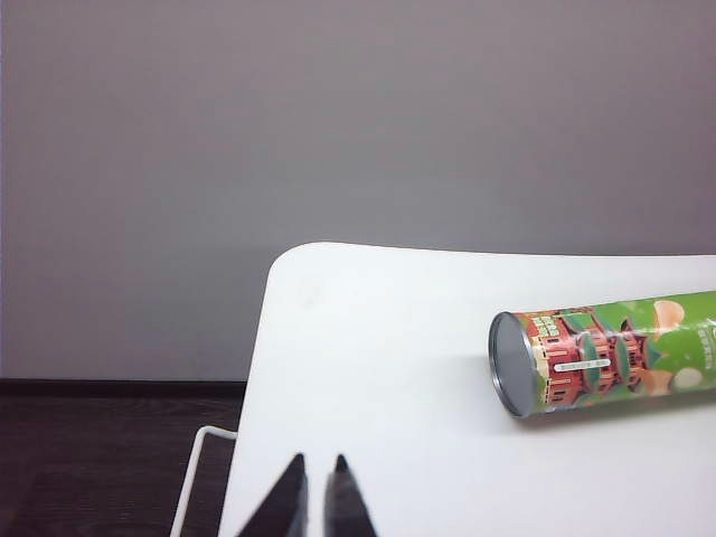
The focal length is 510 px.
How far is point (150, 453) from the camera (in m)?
1.080
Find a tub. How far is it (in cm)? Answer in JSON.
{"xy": [610, 356], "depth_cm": 30.3}
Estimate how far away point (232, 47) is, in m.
0.708
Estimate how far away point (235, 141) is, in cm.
79.3
